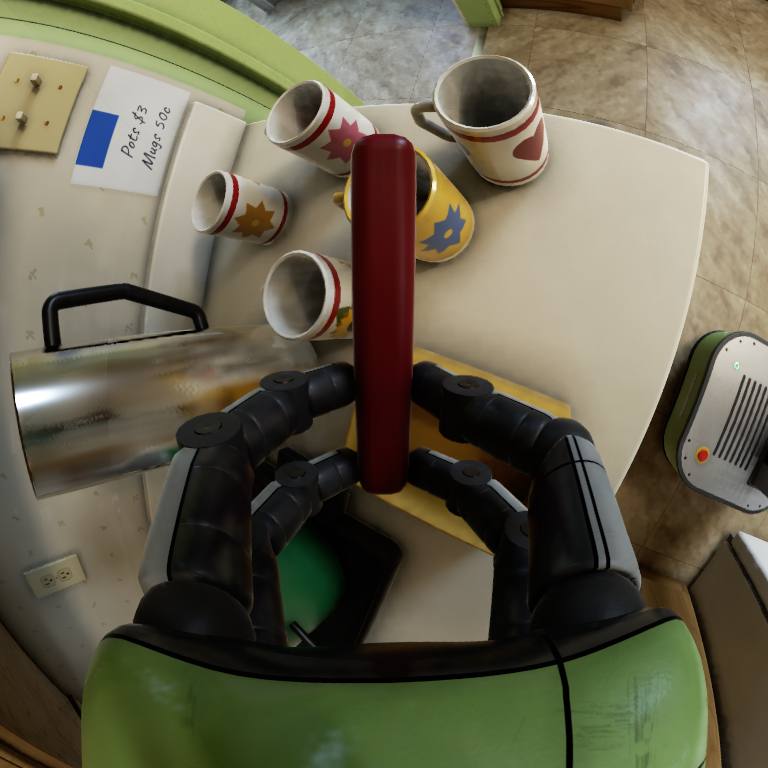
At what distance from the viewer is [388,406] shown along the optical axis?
117 millimetres

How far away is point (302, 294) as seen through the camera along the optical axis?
1.041 feet

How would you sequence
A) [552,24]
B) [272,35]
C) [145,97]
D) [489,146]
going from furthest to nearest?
[552,24], [272,35], [145,97], [489,146]

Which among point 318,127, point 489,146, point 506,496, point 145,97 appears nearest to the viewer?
point 506,496

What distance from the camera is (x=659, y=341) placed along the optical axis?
0.729 feet

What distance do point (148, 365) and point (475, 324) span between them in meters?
0.270

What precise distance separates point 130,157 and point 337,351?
378mm

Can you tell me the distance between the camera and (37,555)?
0.314 metres

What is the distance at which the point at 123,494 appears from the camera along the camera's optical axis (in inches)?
18.18

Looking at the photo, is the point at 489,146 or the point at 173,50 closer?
the point at 489,146

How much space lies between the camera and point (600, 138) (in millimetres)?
213

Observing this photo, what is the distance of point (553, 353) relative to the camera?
0.881 feet

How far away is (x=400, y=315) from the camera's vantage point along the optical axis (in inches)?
4.15

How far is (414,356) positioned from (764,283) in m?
1.319

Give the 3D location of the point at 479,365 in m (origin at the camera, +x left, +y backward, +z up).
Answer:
(-0.084, -0.302, 0.016)

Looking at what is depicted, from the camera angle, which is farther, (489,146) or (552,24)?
(552,24)

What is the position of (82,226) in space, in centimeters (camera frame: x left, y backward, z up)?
(36.8, -28.8, 19.2)

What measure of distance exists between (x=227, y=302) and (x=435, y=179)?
1.191ft

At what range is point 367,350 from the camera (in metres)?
0.110

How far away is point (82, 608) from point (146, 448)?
574 mm

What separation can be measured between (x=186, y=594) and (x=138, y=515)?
2.151 feet

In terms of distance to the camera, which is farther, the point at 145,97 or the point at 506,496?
the point at 145,97

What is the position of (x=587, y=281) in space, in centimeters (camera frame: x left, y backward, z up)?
(-16.6, -24.6, 8.3)
